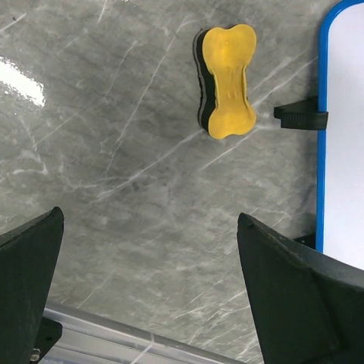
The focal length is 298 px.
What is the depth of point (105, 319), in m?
0.312
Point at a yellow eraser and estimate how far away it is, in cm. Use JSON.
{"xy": [227, 80], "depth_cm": 19.7}
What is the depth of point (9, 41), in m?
0.178
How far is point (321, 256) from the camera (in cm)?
8.9
